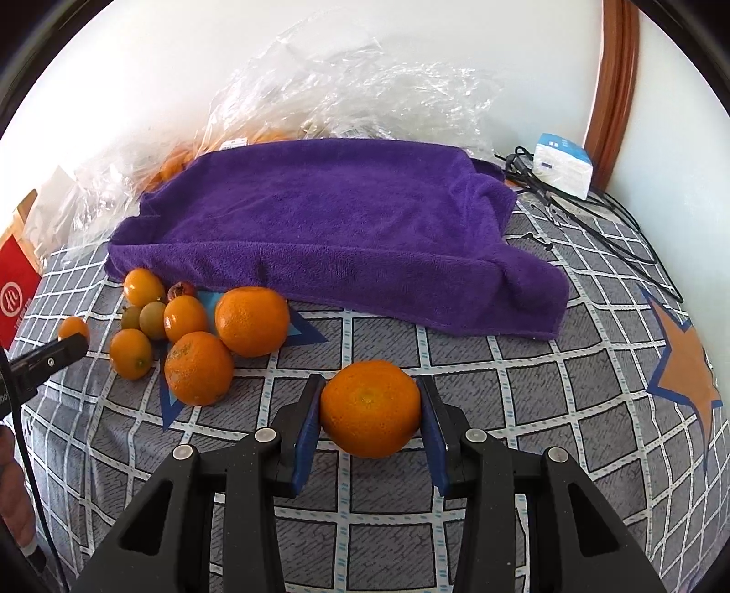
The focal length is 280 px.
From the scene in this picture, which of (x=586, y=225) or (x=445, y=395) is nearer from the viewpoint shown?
(x=445, y=395)

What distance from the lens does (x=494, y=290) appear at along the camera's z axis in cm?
14.6

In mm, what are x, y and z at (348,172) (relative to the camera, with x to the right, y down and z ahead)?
(-24, -152, 284)

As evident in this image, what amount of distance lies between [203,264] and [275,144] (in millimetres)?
206

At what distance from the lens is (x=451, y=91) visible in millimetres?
271

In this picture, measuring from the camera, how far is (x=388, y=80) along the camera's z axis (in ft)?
0.930

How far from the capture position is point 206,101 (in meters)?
0.323

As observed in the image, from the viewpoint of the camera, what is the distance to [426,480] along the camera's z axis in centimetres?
10.9

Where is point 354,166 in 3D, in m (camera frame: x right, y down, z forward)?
(-0.018, -0.162, 0.287)

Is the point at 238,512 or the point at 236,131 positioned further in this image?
the point at 236,131

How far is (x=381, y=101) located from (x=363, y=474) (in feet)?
1.340

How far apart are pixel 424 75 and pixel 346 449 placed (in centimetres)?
40.0

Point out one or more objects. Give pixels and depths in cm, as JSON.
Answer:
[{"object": "larger orange", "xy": [371, 408], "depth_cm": 9.1}]

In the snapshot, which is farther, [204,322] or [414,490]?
[204,322]

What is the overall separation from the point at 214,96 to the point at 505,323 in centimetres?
48.3

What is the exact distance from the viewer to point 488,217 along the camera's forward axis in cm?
17.9

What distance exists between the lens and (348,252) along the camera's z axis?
149mm

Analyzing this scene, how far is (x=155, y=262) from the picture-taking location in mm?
165
